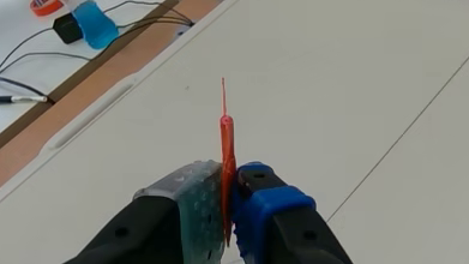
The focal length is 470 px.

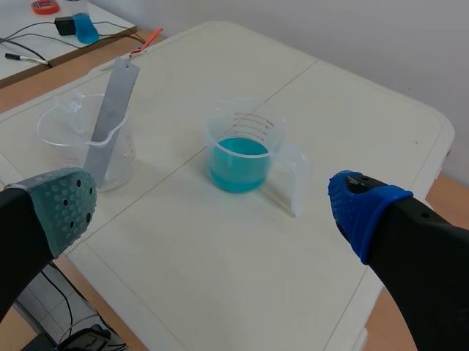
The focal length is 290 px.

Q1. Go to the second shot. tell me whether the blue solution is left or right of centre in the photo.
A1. left

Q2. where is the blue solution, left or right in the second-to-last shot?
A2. left

